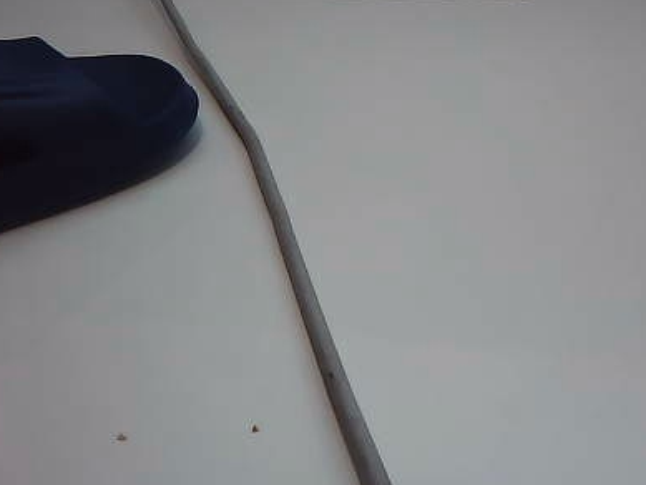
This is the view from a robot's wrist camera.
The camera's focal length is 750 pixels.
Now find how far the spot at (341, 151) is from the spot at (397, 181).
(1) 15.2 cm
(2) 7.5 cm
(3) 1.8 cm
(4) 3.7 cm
4
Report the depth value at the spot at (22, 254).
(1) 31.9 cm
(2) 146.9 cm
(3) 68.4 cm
1
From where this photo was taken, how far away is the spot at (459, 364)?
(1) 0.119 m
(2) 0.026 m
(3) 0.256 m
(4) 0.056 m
3
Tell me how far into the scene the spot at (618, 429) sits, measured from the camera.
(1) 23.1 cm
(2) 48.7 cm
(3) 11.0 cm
1
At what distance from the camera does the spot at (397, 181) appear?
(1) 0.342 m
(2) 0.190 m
1
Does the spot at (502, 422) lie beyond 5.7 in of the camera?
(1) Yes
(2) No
1
